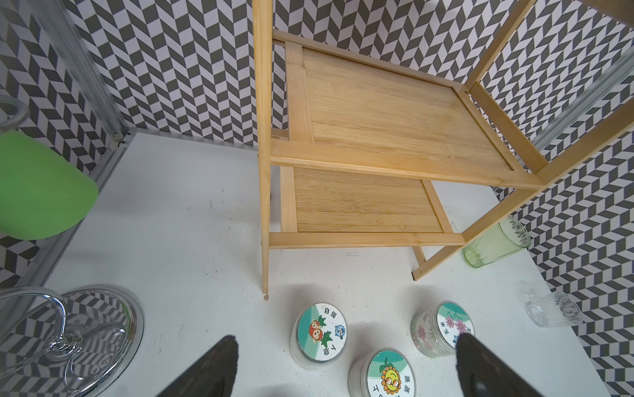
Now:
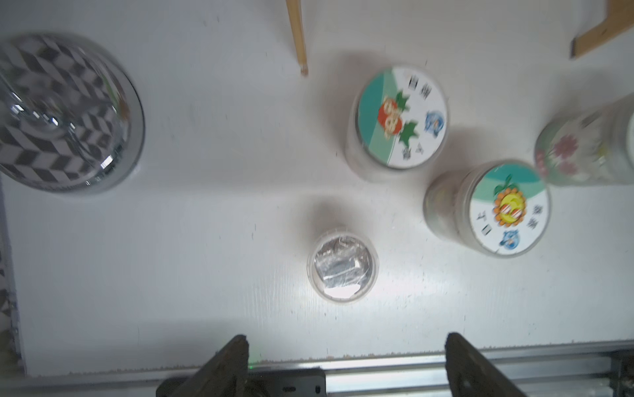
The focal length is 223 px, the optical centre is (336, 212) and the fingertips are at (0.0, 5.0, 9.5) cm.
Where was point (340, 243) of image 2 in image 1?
out of view
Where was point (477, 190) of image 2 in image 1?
[369, 370]
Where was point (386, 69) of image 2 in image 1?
[312, 304]
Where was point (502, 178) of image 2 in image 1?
[382, 360]
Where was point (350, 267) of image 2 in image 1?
out of view
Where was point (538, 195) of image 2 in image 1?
[405, 368]
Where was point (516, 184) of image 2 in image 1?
[391, 363]
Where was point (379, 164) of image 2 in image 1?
[310, 360]
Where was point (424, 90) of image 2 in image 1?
[333, 313]
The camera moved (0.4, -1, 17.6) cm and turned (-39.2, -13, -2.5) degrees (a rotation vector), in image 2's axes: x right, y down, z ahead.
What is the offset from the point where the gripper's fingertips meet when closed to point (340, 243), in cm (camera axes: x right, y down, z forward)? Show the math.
In image 1: out of view, so can't triangulate
Depth ≈ 21.4 cm
Right of the camera ≈ 0.4 cm
Down from the camera ≈ 2.7 cm
Offset = (right, down, depth) - fingertips = (0.4, 2.7, 21.4) - (0.0, 5.0, 9.5) = (0.4, -2.3, 11.9) cm
Between the fingers? no
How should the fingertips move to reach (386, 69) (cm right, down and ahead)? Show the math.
In image 1: (312, 304)
Lens distortion: small, but non-square pixels can throw off triangulation
Depth ≈ 18.0 cm
Right of the camera ≈ 4.1 cm
Down from the camera ≈ -10.9 cm
Offset = (right, down, depth) - fingertips = (4.1, -10.9, 18.0) - (0.0, 5.0, 9.5) = (4.1, -15.9, 8.5) cm
Between the fingers? no
